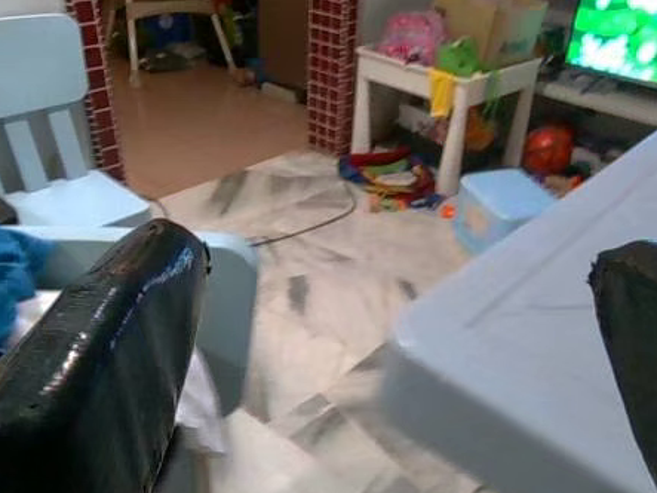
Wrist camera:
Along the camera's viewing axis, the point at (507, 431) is 20.6 centimeters out.
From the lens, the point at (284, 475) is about 106.2 centimeters away.
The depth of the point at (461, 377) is 21.6 centimeters.
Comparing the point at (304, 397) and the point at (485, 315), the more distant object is the point at (304, 397).
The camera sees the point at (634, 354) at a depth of 8.7 centimeters.
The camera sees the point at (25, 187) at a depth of 132.2 centimeters.
